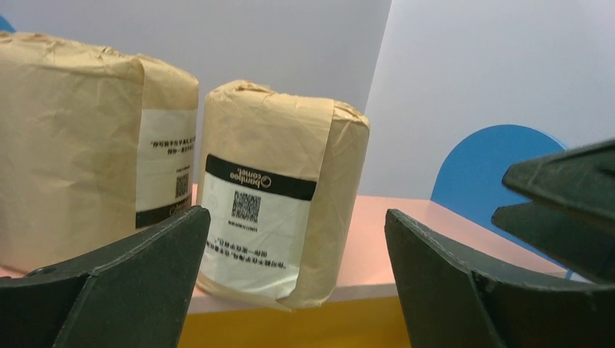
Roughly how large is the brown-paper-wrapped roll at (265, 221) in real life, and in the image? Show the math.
Physical size: about 11.0 cm
Opposite edges: (248, 301), (292, 96)
Size in the image = sqrt((292 - 248)^2 + (301 - 96)^2) = 210 px
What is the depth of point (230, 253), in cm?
16.4
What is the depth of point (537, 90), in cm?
43.9
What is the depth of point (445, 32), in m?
0.547
